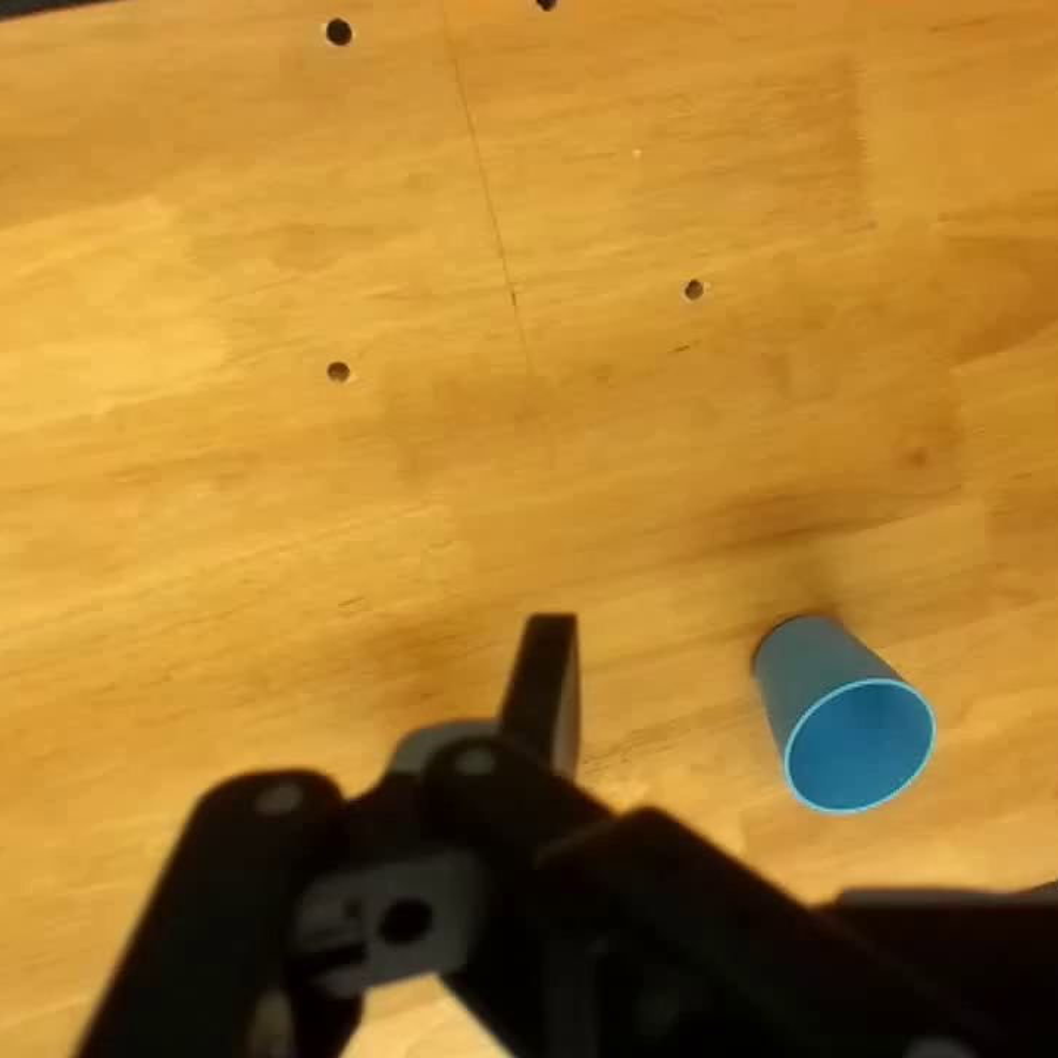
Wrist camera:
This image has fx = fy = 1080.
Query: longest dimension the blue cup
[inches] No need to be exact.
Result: 4
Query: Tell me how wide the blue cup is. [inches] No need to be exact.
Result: 3
